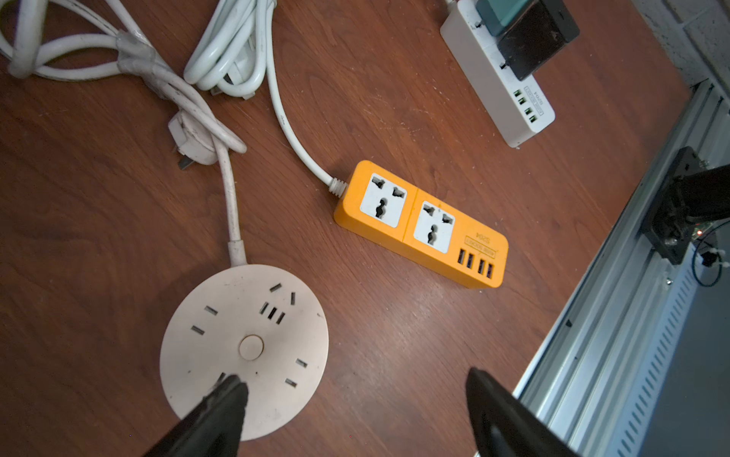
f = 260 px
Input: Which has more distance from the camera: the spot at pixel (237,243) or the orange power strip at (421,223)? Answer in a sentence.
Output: Between the orange power strip at (421,223) and the spot at pixel (237,243), the object deeper in the scene is the orange power strip at (421,223).
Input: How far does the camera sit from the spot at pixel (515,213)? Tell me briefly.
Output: The spot at pixel (515,213) sits 28.7 centimeters from the camera.
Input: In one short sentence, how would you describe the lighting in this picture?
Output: The lighting is fairly dim and uneven, with darker areas toward the edges.
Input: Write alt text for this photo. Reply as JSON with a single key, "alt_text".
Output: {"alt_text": "Overhead view of power strips and coiled white cables on a brown wooden surface, with dark gripper fingers at the bottom edge"}
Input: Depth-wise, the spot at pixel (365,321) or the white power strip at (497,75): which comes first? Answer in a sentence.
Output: Checking the spot at pixel (365,321) against the white power strip at (497,75), the one with less depth is the spot at pixel (365,321).
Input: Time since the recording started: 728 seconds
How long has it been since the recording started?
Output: 728 seconds
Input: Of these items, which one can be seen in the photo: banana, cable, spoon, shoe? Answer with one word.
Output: Cable
